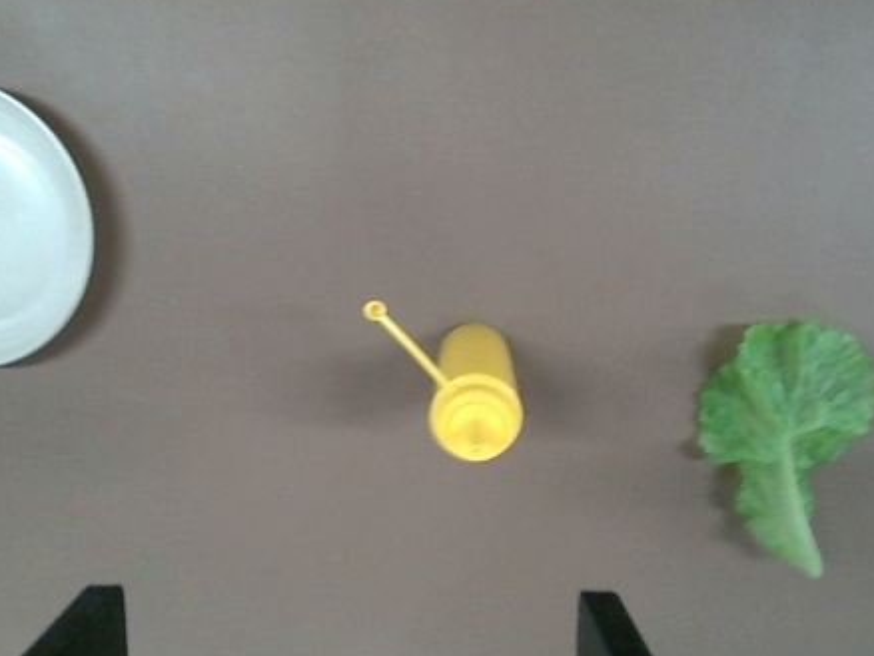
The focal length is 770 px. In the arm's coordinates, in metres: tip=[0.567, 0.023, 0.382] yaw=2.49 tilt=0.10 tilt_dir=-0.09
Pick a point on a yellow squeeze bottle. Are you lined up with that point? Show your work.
Yellow squeeze bottle: pixel (473, 395)
Going straight down, the gripper lands at: (426, 360)
Offset right in the picture ≈ 0.025 m
Offset up in the picture ≈ -0.015 m
Picture right, in the arm's axes = (cos(yaw), sin(yaw)) = (cos(2.49), sin(2.49)) = (-0.795, 0.606)
Picture up, in the arm's axes = (-sin(yaw), cos(yaw)) = (-0.606, -0.795)
Move = offset right · picture right + offset up · picture up = 0.025 · (-0.795, 0.606) + (-0.015) · (-0.606, -0.795) = (-0.011, 0.027) m
Target = tip + move = (0.567, 0.023) + (-0.011, 0.027) = (0.556, 0.050) m
Distance to move = √((-0.011)² + 0.027²) = 0.029 m
Lined up (within 0.02 m)? 0.029 ≥ 0.02, so no
